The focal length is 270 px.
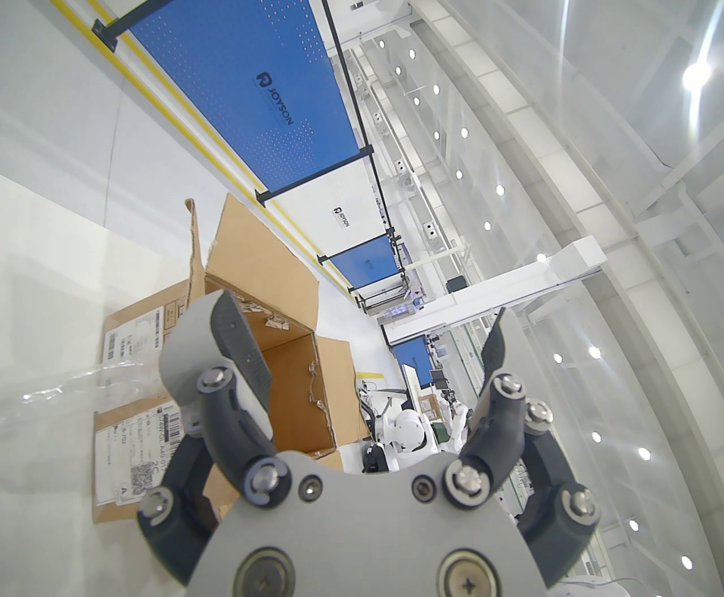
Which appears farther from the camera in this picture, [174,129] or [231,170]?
[231,170]

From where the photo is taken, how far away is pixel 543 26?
14.309 feet

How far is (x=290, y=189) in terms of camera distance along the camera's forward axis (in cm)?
256.3

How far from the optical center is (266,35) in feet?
4.863

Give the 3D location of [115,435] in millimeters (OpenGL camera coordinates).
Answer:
(-269, -145, -269)

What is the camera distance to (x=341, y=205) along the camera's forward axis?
2938mm

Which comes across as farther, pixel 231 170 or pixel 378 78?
pixel 378 78

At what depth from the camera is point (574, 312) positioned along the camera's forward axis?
214.77 inches

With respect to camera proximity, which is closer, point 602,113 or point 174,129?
point 174,129

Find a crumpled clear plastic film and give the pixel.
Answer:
[51, 394]

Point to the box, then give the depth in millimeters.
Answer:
[266, 265], 428 millimeters

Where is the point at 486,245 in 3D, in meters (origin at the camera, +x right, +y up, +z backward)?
(2.966, 1.336, -6.773)

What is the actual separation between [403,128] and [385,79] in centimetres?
183.4

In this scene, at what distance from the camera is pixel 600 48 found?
11.909ft

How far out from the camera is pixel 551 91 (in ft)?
15.692

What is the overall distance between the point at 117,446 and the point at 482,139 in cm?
765.1

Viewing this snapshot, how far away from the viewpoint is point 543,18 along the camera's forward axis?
4.276 meters

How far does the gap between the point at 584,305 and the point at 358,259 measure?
464.4 centimetres

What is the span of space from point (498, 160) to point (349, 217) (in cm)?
473.5
